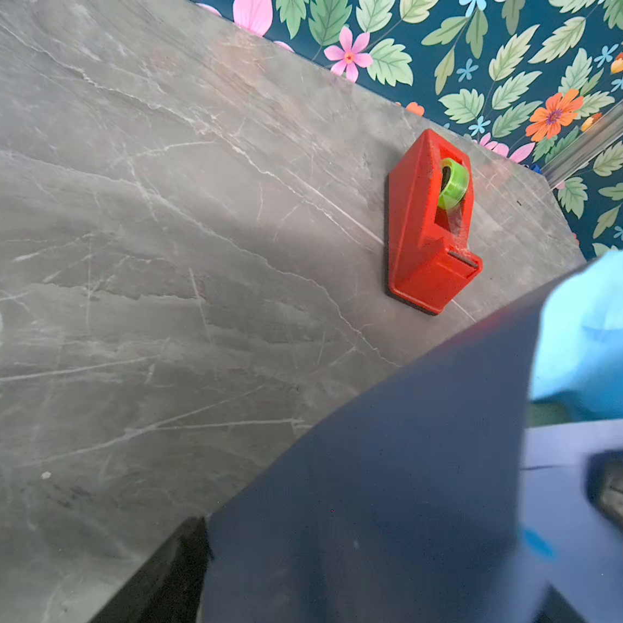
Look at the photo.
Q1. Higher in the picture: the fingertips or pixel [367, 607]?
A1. The fingertips.

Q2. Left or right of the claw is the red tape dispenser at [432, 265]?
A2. Right.

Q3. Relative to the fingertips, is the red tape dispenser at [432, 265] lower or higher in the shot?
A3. Higher.

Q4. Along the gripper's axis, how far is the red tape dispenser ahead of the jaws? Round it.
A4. 0.23 m.

